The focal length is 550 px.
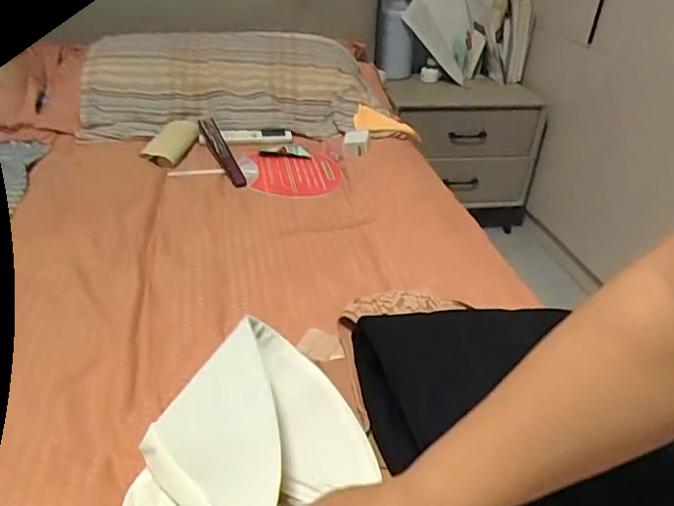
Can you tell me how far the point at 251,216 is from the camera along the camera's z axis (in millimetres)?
909

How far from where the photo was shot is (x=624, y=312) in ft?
0.933

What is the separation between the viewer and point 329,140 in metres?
1.289

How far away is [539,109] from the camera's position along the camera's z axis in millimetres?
1746

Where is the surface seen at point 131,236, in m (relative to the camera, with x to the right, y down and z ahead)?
(-0.308, -0.024, 0.823)

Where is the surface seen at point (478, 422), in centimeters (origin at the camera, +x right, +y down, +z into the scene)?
(8.4, 10.1, 32.7)

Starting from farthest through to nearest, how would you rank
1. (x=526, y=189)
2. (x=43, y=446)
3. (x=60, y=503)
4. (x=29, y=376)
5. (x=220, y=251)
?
(x=526, y=189) > (x=220, y=251) > (x=29, y=376) > (x=43, y=446) > (x=60, y=503)

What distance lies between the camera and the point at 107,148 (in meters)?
1.167

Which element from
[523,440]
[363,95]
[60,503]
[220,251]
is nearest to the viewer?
[523,440]

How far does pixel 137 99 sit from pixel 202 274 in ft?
2.338

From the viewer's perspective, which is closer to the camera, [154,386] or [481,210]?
[154,386]

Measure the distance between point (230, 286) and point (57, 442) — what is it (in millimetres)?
287

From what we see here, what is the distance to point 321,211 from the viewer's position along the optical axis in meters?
0.940

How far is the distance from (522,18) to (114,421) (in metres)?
1.612

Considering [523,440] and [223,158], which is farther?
[223,158]

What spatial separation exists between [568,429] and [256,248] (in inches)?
23.50

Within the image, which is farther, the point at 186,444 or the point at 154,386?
the point at 154,386

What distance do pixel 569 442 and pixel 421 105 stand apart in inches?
60.52

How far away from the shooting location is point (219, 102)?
1269mm

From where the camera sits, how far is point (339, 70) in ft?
4.600

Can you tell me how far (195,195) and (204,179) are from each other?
3.64 inches

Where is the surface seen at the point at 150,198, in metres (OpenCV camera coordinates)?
(-0.319, -0.093, 0.940)

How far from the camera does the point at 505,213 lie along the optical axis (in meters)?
1.963
